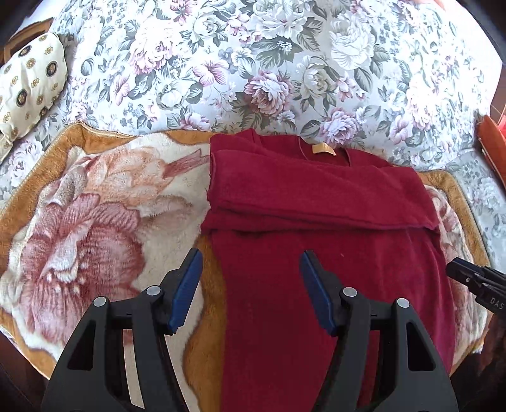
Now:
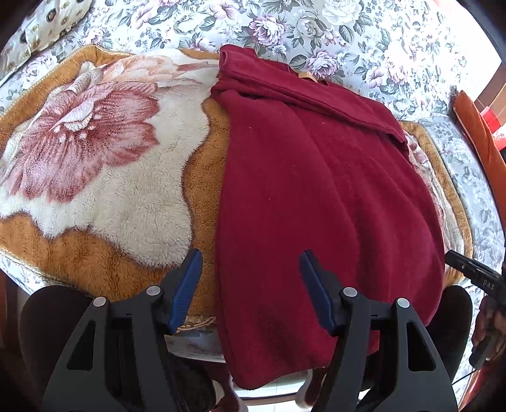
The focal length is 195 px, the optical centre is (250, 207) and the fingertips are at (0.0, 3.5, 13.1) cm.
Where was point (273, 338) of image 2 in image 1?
out of view
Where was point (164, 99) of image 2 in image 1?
[149, 242]
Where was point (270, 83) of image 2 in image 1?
[275, 209]
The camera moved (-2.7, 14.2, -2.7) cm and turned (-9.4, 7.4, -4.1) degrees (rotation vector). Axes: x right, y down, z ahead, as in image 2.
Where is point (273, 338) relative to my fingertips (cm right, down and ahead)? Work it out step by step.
Match in image 1: out of view, so can't triangulate
Depth by eye ≈ 11.9 cm
Right of the camera ≈ 1.7 cm
Down from the camera ≈ 9.6 cm
From the fingertips = (right, down, depth) - fingertips = (1.7, 9.6, 11.9) - (0.0, 3.5, 13.1) = (1.7, 6.1, -1.2) cm
Between the fingers? no
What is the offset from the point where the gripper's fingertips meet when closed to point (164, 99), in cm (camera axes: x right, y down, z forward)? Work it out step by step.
Match in image 1: (149, 242)
Lens distortion: too large to triangulate
Depth by eye ≈ 21.1 cm
Right of the camera ≈ -11.3 cm
Down from the camera ≈ -14.3 cm
From the fingertips = (right, down, depth) - fingertips = (-11.3, -14.3, 21.1) - (0.0, 3.5, 13.1) = (-11.3, -17.8, 8.0) cm
Between the fingers? no
